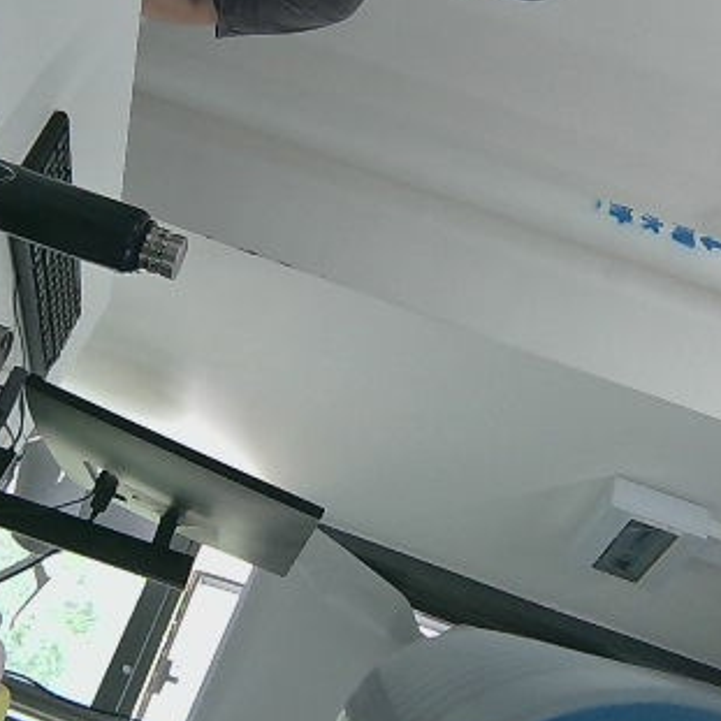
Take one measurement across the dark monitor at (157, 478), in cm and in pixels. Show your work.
Real size: about 31.6 cm
Edges: (33, 421), (303, 545)
Apparent size = sqrt((303 - 33)^2 + (545 - 421)^2) = 297 px
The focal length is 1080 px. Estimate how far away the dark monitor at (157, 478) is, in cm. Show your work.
Depth = focal length * real size / apparent size = 1080 * 31.6 / 297 = 114.9 cm
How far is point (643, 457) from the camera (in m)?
2.538
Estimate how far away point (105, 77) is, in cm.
140.6
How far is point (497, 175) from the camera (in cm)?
253.7
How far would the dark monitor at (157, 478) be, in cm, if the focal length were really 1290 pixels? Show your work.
Depth = focal length * real size / apparent size = 1290 * 31.6 / 297 = 137.3 cm
